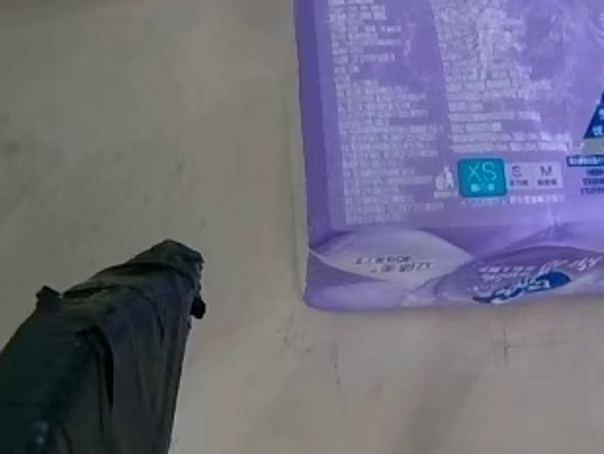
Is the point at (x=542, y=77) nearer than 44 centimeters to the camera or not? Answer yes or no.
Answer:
yes
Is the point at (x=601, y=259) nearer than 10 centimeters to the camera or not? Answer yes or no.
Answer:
no
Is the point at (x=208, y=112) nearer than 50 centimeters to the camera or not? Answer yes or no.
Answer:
yes
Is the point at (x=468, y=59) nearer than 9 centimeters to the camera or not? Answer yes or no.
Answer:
no
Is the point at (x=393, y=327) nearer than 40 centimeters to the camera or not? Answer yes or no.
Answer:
yes
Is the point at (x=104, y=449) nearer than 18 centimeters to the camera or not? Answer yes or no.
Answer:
yes
